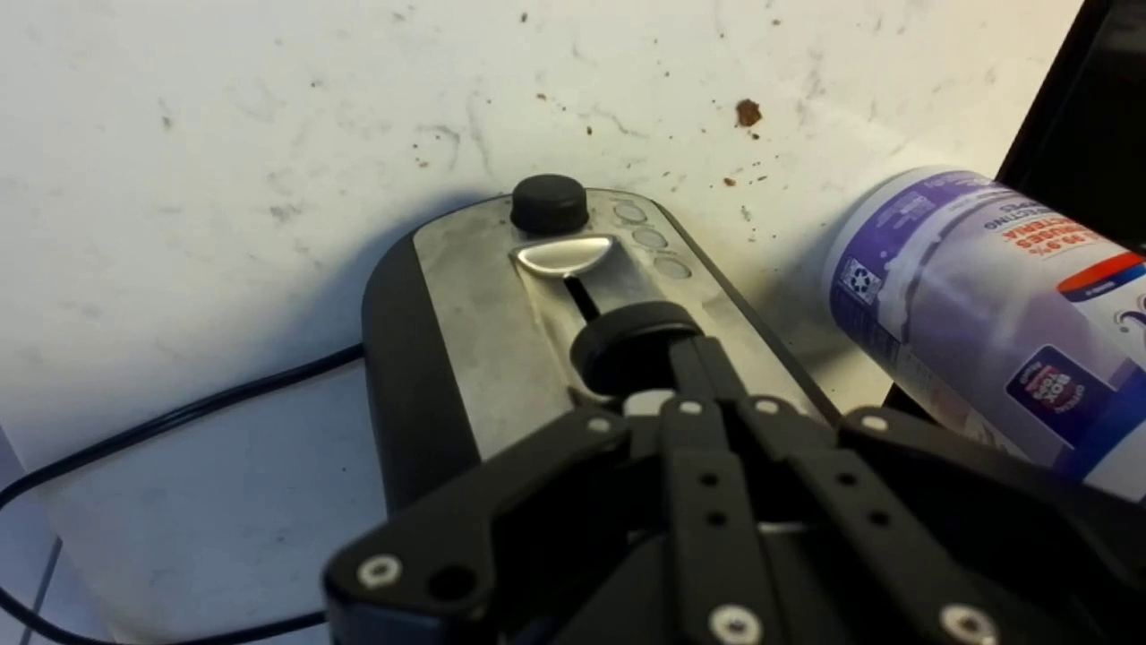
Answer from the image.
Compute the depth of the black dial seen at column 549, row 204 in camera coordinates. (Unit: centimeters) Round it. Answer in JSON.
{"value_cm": 23}
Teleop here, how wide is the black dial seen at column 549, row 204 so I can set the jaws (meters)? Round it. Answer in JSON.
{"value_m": 0.03}
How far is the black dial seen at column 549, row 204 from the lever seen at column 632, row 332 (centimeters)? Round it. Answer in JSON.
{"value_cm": 8}
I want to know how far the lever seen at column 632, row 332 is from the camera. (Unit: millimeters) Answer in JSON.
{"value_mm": 174}
